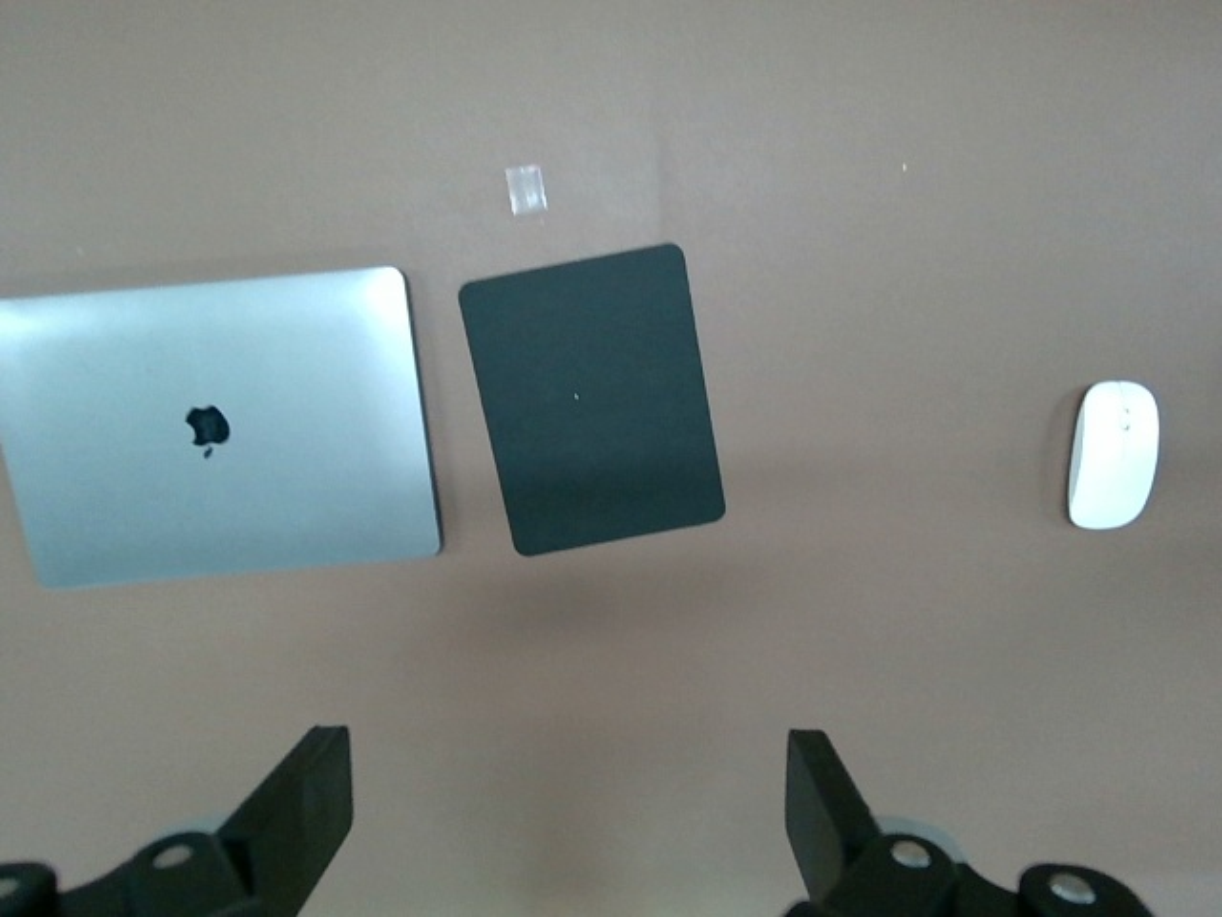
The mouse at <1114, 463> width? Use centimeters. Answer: 6 centimeters.
